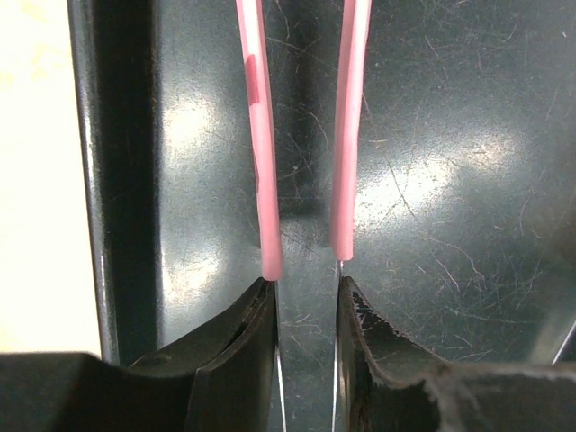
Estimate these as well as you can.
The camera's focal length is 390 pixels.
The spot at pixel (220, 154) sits fifteen centimetres from the camera.
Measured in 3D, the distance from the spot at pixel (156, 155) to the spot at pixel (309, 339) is eleven centimetres.
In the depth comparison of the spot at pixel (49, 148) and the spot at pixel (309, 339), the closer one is the spot at pixel (49, 148).
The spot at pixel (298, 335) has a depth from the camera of nineteen centimetres.
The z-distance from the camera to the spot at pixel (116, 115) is thirteen centimetres.
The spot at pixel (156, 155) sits fifteen centimetres from the camera.
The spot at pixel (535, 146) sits fifteen centimetres from the camera.
